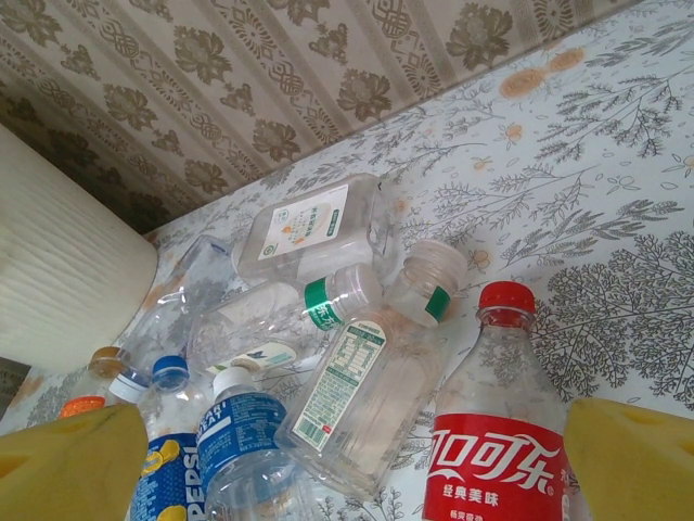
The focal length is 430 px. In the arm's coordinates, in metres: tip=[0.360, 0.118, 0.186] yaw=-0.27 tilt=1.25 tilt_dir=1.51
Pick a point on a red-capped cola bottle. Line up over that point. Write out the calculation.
Red-capped cola bottle: pixel (499, 434)
Spot straight below the gripper: (511, 518)
Offset right in the image ≈ 0.004 m
Offset up in the image ≈ 0.030 m
Image right, in the arm's axes = (cos(yaw), sin(yaw)) = (cos(-0.27), sin(-0.27)) = (0.964, -0.267)
Image up, in the arm's axes = (-sin(yaw), cos(yaw)) = (0.267, 0.964)
Move = offset right × image right + offset up × image up = 0.004 × (0.964, -0.267) + 0.030 × (0.267, 0.964) = (0.012, 0.028) m
New position = tip + move = (0.360, 0.118) + (0.012, 0.028) = (0.372, 0.146) m
Distance to move = √(0.012² + 0.028²) = 0.030 m
Lined up before moving (within 0.02 m)? 0.030 ≥ 0.02, so no
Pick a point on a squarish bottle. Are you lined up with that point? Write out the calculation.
Squarish bottle: pixel (309, 228)
Spot straight below the gripper: (511, 518)
Offset right in the image ≈ -0.111 m
Offset up in the image ≈ 0.230 m
Image right, in the arm's axes = (cos(yaw), sin(yaw)) = (cos(-0.27), sin(-0.27)) = (0.964, -0.267)
Image up, in the arm's axes = (-sin(yaw), cos(yaw)) = (0.267, 0.964)
Move = offset right × image right + offset up × image up = -0.111 × (0.964, -0.267) + 0.230 × (0.267, 0.964) = (-0.046, 0.251) m
New position = tip + move = (0.360, 0.118) + (-0.046, 0.251) = (0.314, 0.369) m
Distance to move = √((-0.046)² + 0.251²) = 0.255 m
Lined up (within 0.02 m)? 0.255 ≥ 0.02, so no
